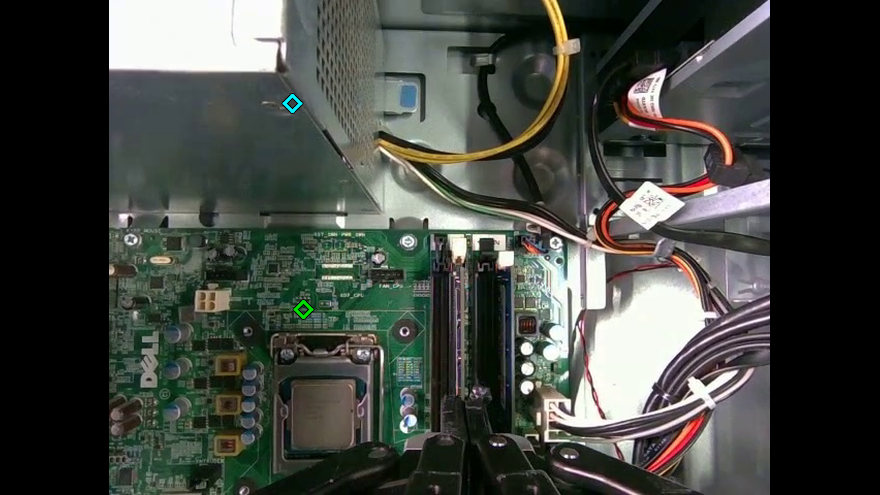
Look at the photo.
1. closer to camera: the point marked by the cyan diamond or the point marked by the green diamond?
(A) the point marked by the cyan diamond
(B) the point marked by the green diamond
(A)
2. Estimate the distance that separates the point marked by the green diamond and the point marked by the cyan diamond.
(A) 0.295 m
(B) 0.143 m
(B)
